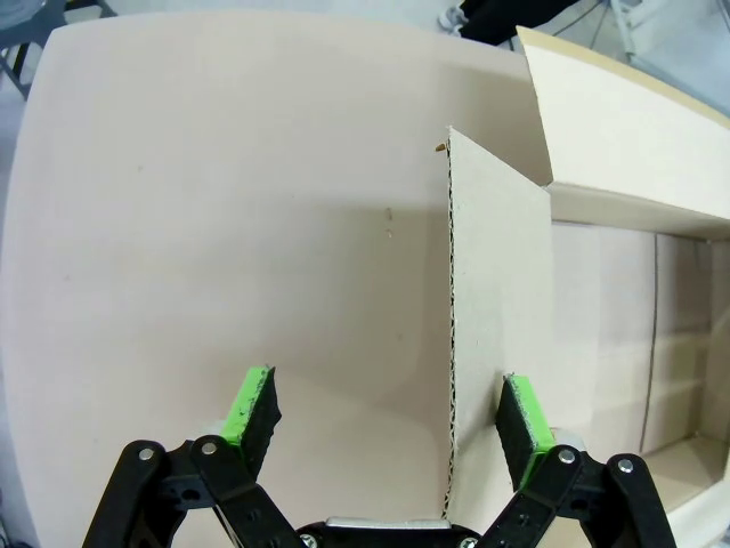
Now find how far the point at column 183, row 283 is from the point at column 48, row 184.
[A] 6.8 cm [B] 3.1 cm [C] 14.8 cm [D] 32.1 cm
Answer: C
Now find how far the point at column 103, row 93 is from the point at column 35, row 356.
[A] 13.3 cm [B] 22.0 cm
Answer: B
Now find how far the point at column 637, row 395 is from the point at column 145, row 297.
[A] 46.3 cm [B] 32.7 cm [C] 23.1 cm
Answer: A
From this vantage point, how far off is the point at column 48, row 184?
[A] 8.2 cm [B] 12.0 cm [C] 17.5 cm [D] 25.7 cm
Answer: D
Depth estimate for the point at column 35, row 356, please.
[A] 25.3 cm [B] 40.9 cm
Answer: A
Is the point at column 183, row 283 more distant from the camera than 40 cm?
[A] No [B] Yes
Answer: A
